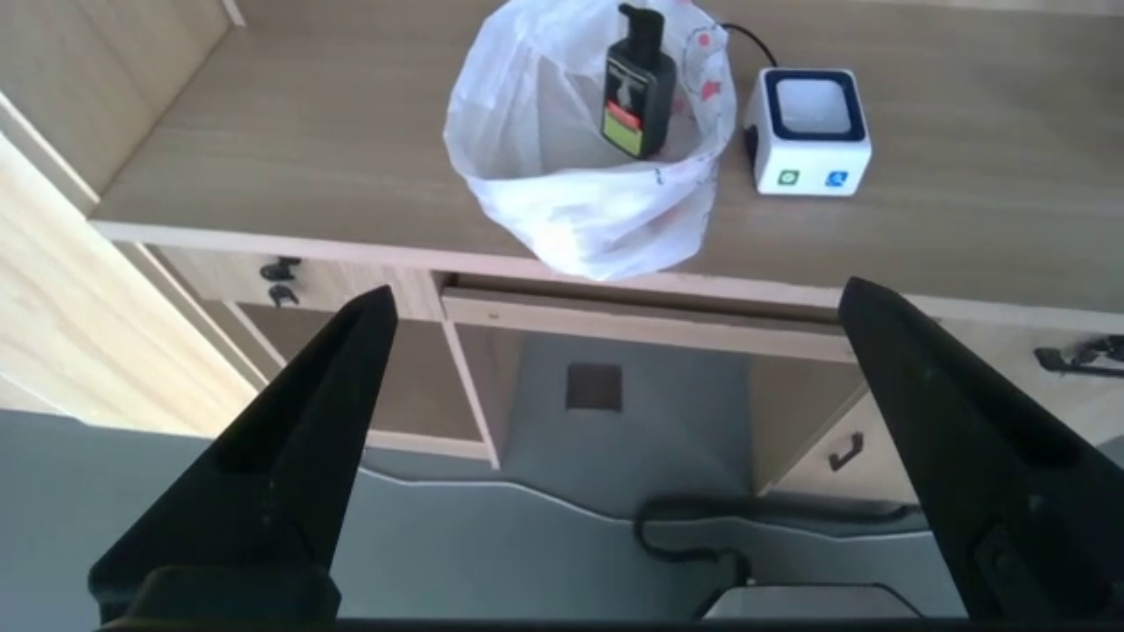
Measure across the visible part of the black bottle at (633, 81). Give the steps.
Real span ~ 6.6 cm
Endpoints: (605, 79), (675, 85)
Apparent span = sqrt((675 - 605)**2 + (85 - 79)**2) = 70 px
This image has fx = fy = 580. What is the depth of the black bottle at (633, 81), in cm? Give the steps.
Distance = focal length * real span / apparent span = 580 * 6.6 / 70 = 54.7 cm
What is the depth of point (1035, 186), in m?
0.570
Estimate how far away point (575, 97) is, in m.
0.623
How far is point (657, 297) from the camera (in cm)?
60.1
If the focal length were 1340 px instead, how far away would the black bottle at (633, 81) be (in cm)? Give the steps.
Distance = focal length * real span / apparent span = 1340 * 6.6 / 70 = 126.3 cm
